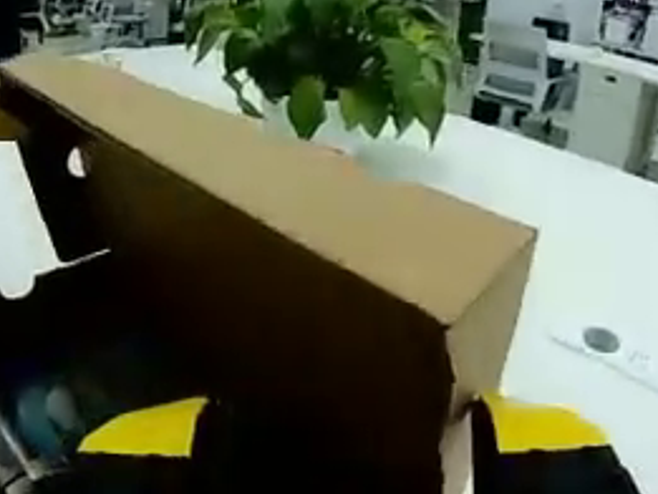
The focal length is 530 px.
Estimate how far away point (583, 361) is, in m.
0.425
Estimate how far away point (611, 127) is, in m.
2.830
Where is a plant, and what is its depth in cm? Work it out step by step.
Position in the image: (364, 49)
Endpoints: (186, 32), (447, 80)
Apparent size = √((447 − 186)² + (80 − 32)²) = 265 px
True size ≈ 35.7 cm
Depth = focal length × true size ÷ apparent size = 530 × 35.7 ÷ 265 = 71.4 cm
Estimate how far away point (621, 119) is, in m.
2.783
